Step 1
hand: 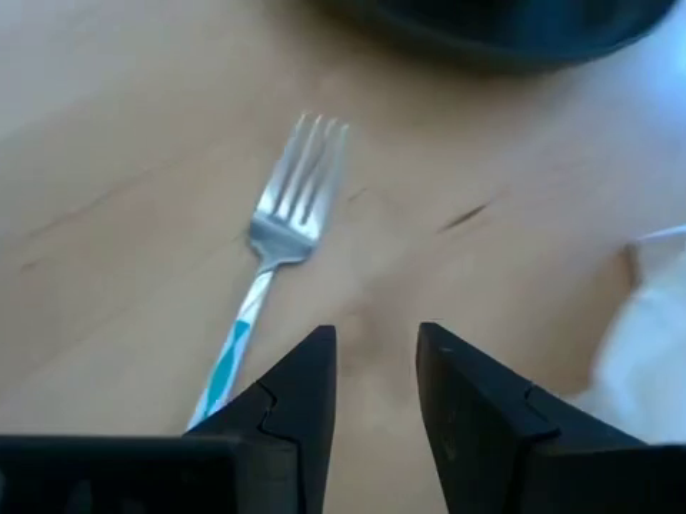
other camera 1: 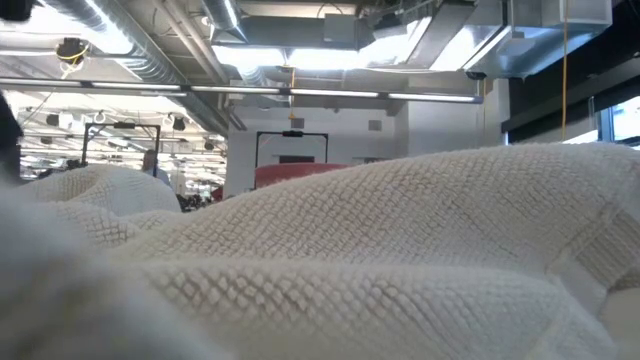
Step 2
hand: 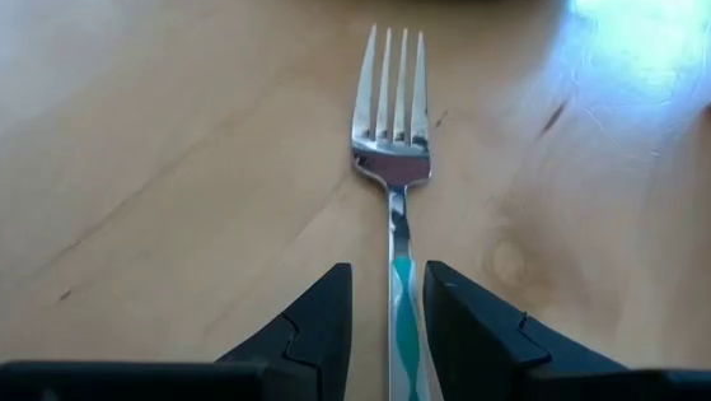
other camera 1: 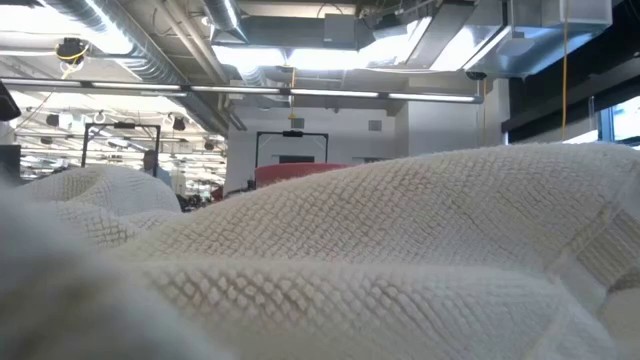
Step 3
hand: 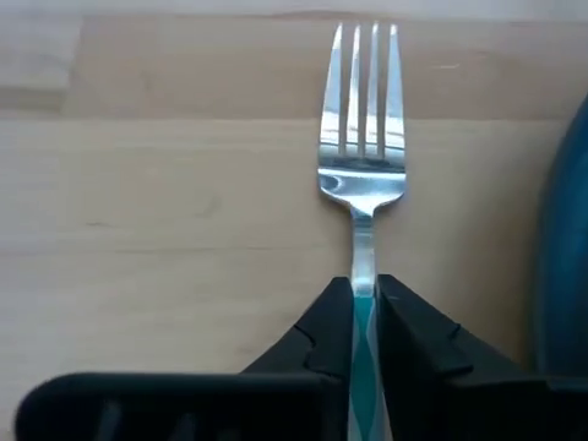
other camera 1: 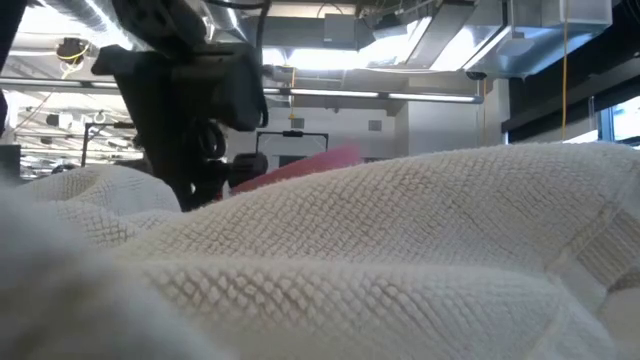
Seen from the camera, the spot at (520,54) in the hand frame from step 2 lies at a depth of 7.7 in.
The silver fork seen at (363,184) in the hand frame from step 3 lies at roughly 5.0 in from the camera.
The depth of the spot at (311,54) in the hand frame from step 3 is 5.9 in.
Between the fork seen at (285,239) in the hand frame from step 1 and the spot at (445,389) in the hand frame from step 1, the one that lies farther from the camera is the fork seen at (285,239) in the hand frame from step 1.
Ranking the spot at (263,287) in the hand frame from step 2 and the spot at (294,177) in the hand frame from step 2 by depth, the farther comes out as the spot at (294,177) in the hand frame from step 2.
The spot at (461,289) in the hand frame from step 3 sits 4.6 in from the camera.
